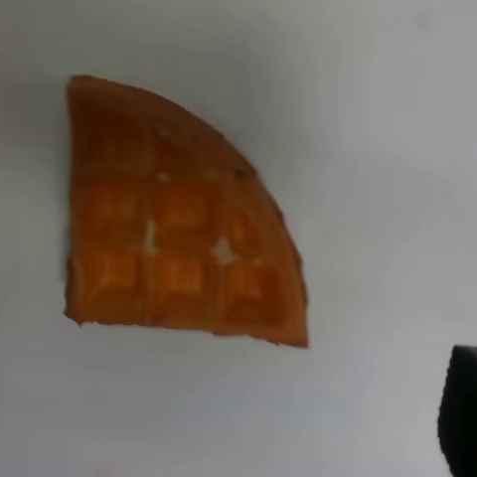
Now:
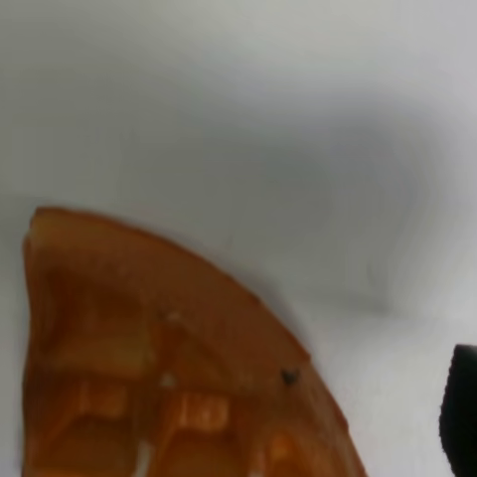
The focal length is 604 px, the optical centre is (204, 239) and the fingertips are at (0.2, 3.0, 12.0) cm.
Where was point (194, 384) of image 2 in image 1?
[180, 178]
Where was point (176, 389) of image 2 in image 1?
[168, 181]
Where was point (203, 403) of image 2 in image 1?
[186, 191]
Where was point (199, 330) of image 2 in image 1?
[180, 142]
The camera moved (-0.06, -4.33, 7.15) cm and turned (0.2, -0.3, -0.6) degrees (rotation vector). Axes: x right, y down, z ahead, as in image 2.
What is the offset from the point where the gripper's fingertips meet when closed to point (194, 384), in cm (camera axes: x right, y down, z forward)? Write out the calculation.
In image 1: (180, 178)
Lens distortion: small
Without the rotation = (180, 178) rotated by (-0.2, 0.3, 0.6) degrees = (184, 180)
Shift in y = 180 - 384 = -204 px
Pixels from centre = 180 - 239 = -59 px
Depth = (focal length * move down - pixels from centre * move ahead) / shift = (604 * (-4.33) - (-59) * 7.15) / (-204) = (-2615.32 - (-421.85)) / (-204) = -2193.47 / (-204) = 10.8 cm
Right of the camera = (x - centre x) * depth / focal length = (194 - 204) * 10.8 / 604 = -0.2 cm
Down from the camera = (y - centre y) * depth / focal length = (384 - 239) * 10.8 / 604 = 2.6 cm
Offset = (right, down, depth) - fingertips = (-0.2, 2.6, 10.8) - (0.2, 3.0, 12.0) = (-0.4, -0.4, -1.2) cm
Would closing now pinch that exact spot? yes
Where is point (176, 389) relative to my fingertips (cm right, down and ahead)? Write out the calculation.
In image 1: (168, 181)
Lens distortion: small
Without the rotation = (168, 181) rotated by (-0.2, 0.3, 0.6) degrees = (172, 183)
Shift in y = 183 - 389 = -206 px
Pixels from centre = 183 - 239 = -56 px
Depth = (focal length * move down - pixels from centre * move ahead) / shift = (604 * (-4.33) - (-56) * 7.15) / (-206) = (-2615.32 - (-400.4)) / (-206) = -2214.92 / (-206) = 10.8 cm
Right of the camera = (x - centre x) * depth / focal length = (176 - 204) * 10.8 / 604 = -0.5 cm
Down from the camera = (y - centre y) * depth / focal length = (389 - 239) * 10.8 / 604 = 2.7 cm
Offset = (right, down, depth) - fingertips = (-0.5, 2.7, 10.8) - (0.2, 3.0, 12.0) = (-0.7, -0.3, -1.2) cm
Would closing now pinch that exact spot? yes
